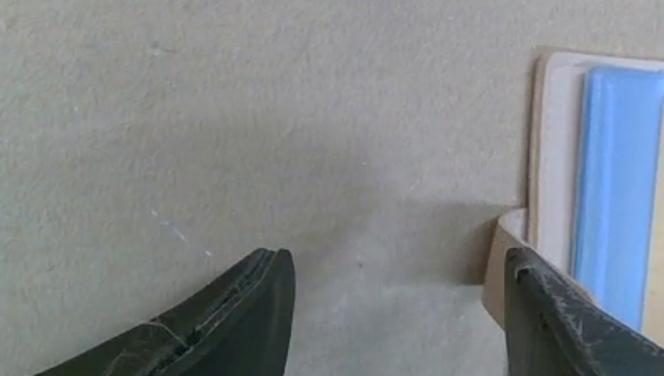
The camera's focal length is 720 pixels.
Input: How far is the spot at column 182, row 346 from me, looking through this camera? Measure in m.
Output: 0.094 m
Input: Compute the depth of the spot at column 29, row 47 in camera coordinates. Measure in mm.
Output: 144 mm
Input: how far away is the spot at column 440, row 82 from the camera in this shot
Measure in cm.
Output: 17.5 cm
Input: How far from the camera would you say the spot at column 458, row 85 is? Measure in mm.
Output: 177 mm
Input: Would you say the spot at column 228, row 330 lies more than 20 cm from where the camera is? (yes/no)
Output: no
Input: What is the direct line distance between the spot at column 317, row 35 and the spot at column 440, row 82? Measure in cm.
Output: 3.4 cm
